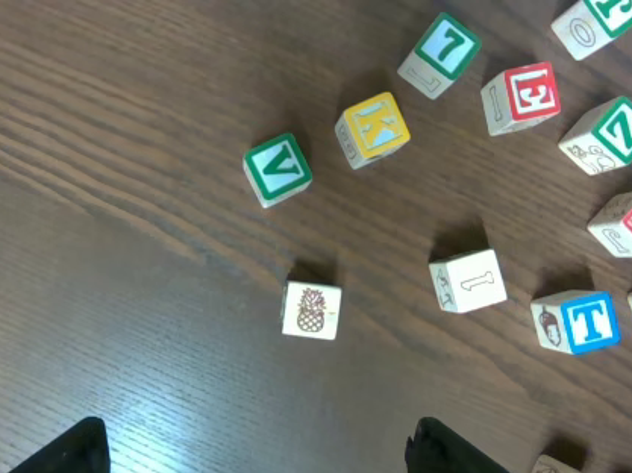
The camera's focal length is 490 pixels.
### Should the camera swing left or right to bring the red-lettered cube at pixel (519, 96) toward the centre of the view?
Right

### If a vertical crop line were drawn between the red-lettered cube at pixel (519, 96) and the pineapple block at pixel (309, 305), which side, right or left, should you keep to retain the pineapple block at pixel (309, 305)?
Left

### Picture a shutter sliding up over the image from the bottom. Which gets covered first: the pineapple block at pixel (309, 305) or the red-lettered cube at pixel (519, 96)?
The pineapple block

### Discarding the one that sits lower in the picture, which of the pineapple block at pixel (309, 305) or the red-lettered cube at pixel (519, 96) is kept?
The red-lettered cube

